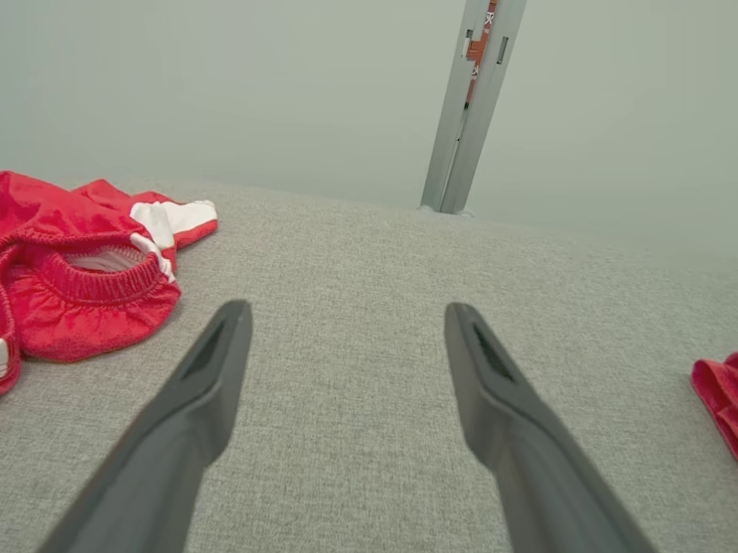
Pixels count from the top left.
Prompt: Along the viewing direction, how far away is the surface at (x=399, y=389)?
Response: The depth is 24.5cm.

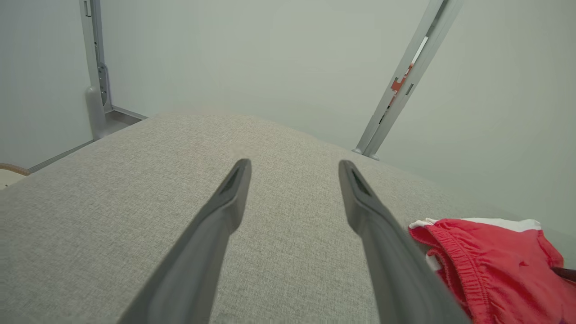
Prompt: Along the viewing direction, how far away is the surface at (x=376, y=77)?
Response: The depth is 65.8cm.

